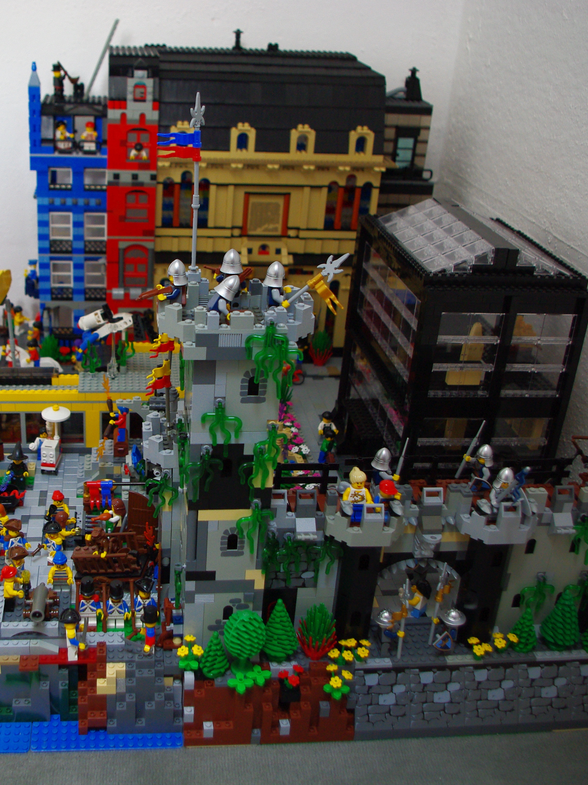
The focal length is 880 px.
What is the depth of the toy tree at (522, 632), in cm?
74.8
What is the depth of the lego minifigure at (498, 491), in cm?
72.9
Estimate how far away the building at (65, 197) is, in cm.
124.8
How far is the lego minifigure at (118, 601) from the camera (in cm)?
75.6
